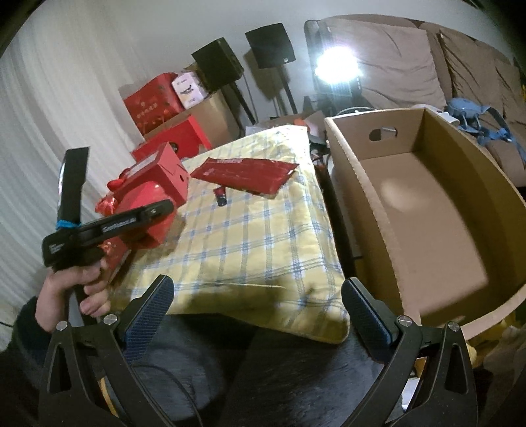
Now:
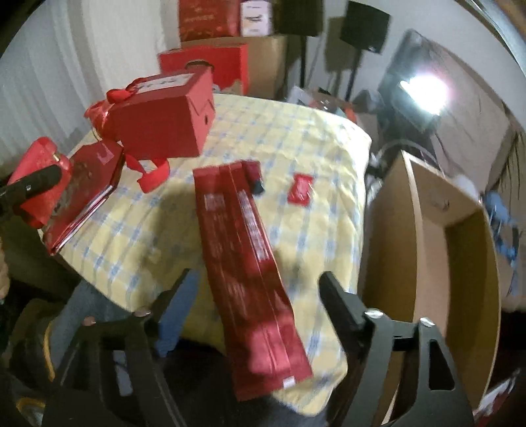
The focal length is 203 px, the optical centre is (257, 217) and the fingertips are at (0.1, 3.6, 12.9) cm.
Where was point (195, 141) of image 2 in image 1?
[177, 192]
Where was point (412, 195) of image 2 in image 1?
[341, 146]
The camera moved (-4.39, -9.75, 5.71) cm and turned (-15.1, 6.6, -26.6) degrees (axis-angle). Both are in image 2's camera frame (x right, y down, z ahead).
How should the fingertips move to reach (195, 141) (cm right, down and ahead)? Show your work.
Match in image 1: (177, 192)
Lens distortion: small
Without the rotation = (177, 192) rotated by (15.1, -6.6, 26.6) degrees = (176, 88)
Disparity in y = 88 - 141 = -53 px
Pixels from centre = 88 - 217 = -129 px
Depth = (focal length × move down - pixels from centre × move ahead) / disparity = (203 × (-9.75) - (-129) × 5.71) / (-53) = (-1979.25 - (-736.59)) / (-53) = -1242.66 / (-53) = 23.4 cm
Right of the camera ≈ -7.9 cm
Down from the camera ≈ -9.7 cm
Offset = (right, down, depth) - fingertips = (-7.9, -9.7, 23.4) - (0.1, 3.6, 12.9) = (-8.0, -13.3, 10.5) cm
Would closing now pinch that exact spot? no
